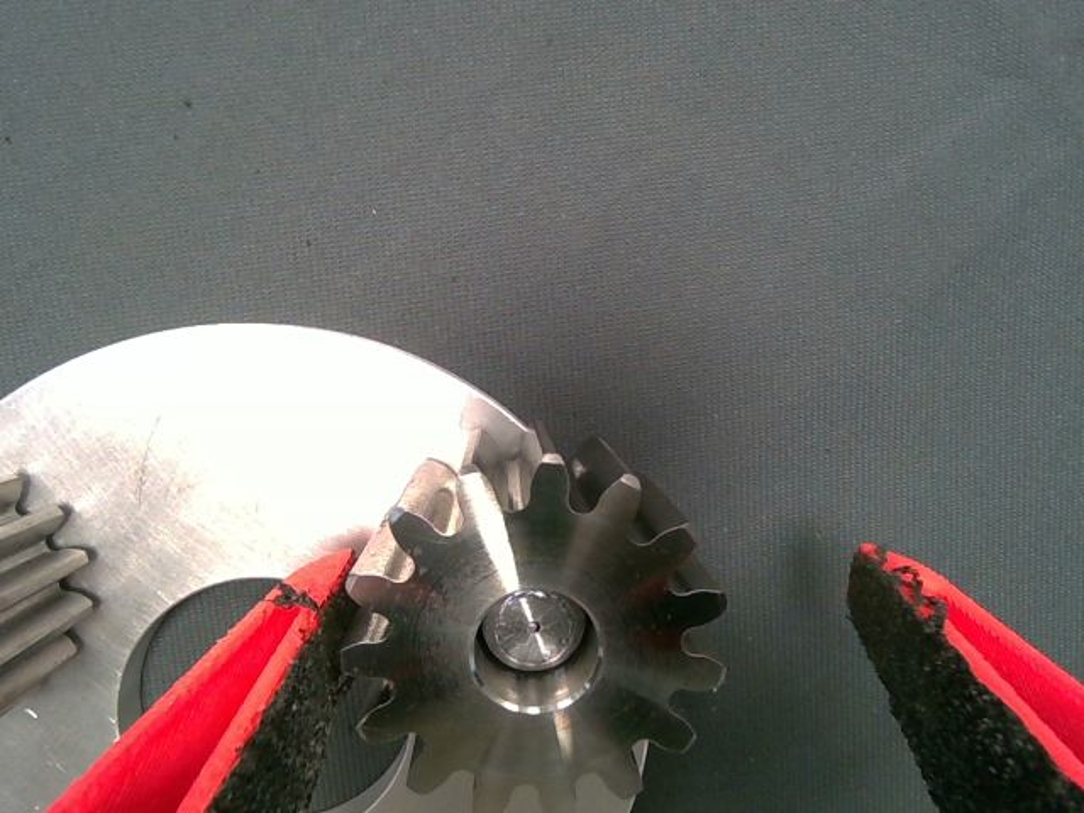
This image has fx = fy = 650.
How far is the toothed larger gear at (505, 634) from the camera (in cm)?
8.0
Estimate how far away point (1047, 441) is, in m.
0.130
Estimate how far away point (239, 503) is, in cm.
10.8
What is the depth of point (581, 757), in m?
0.083
